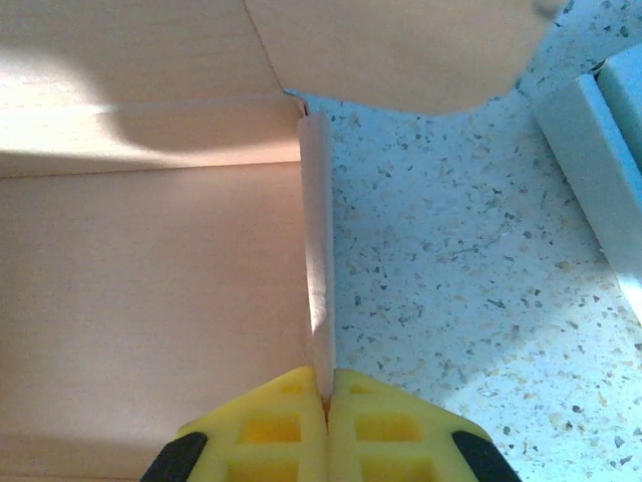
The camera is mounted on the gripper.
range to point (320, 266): 8.1 centimeters
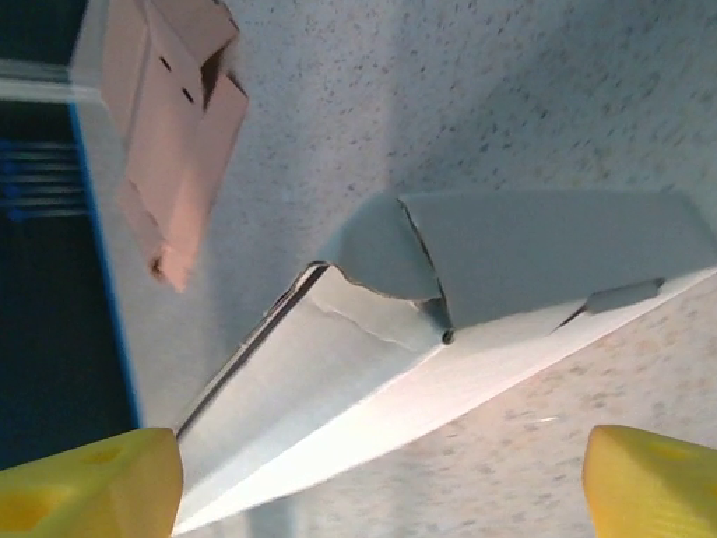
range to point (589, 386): 21.4 centimeters
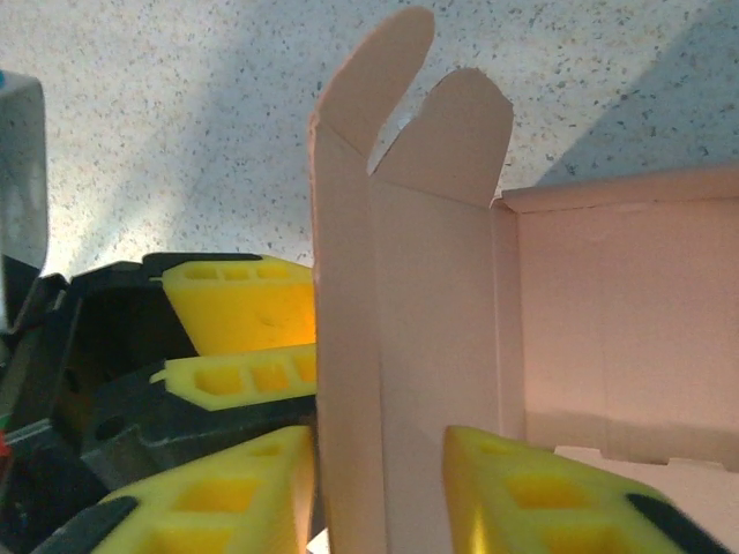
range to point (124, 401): 9.6 centimeters
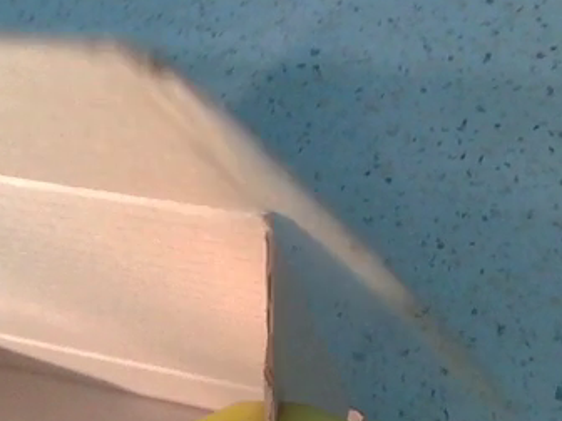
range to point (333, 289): 23.2 centimeters
